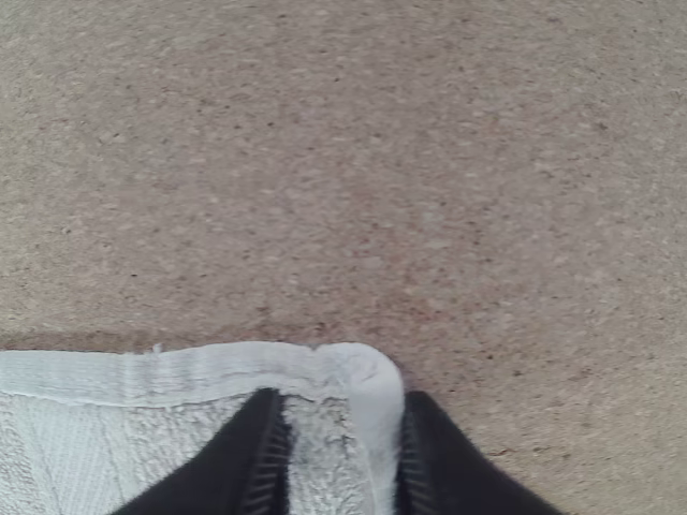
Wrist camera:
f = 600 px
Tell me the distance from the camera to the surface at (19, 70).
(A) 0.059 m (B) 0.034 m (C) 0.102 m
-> C
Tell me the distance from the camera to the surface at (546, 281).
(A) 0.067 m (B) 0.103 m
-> B
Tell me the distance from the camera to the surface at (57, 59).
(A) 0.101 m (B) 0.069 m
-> A
